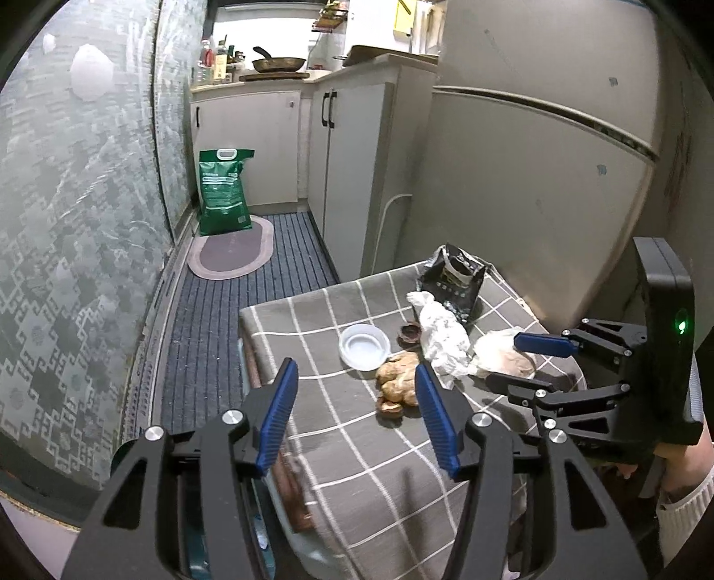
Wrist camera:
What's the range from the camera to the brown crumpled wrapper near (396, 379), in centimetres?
about 18.5 cm
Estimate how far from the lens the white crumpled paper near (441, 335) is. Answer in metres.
about 0.210 m
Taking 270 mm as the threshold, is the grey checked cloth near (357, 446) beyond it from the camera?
no
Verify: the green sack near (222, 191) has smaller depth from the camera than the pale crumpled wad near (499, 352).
no
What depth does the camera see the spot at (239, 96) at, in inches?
about 36.7 in
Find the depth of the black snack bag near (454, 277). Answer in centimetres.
about 24.9 cm
